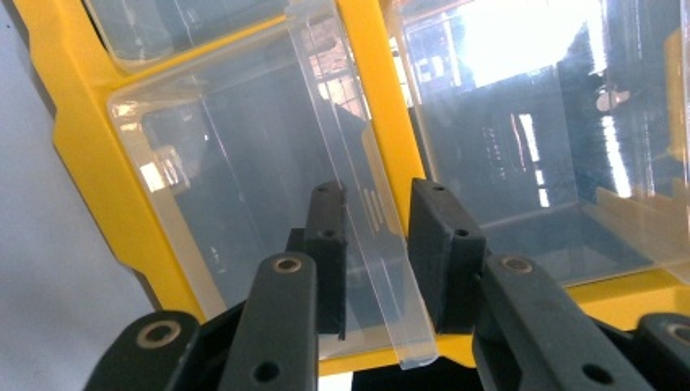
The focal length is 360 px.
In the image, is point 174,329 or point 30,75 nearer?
point 174,329

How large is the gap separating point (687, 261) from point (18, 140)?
0.666 ft

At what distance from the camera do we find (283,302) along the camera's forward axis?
0.201ft

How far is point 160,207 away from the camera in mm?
118

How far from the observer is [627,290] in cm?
10.2

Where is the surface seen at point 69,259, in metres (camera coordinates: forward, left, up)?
(0.118, 0.092, -0.022)

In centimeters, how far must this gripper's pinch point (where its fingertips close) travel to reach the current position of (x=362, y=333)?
3.9

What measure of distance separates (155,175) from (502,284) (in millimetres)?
99

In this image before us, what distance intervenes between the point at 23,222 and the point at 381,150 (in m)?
0.111

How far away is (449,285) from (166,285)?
98mm

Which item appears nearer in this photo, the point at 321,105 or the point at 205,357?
the point at 205,357

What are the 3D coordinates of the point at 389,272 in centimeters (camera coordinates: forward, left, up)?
(9.7, -1.3, -2.1)

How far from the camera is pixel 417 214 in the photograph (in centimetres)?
9.2

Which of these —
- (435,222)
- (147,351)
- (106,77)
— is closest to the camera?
(147,351)

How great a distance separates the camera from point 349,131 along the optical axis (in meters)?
0.091

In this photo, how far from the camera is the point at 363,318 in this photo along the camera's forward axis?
4.49 inches

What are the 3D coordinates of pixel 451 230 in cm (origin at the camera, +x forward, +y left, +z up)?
(7.6, -2.3, -0.8)

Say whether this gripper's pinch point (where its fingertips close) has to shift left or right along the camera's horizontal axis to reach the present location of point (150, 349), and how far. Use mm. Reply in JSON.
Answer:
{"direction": "left", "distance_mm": 38}

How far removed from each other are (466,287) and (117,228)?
12.1cm

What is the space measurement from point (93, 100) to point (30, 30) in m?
0.029

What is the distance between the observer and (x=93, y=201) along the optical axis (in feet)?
0.412

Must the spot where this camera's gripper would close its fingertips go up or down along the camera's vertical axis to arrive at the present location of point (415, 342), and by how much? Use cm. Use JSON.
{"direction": "down", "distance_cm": 3.5}

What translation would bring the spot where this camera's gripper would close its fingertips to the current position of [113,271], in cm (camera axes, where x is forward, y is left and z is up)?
(2.0, 9.6, -2.2)

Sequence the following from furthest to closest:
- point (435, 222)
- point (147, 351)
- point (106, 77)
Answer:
point (106, 77), point (435, 222), point (147, 351)

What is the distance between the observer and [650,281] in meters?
0.103

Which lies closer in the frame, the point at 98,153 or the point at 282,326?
the point at 282,326

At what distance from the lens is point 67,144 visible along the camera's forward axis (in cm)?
12.0
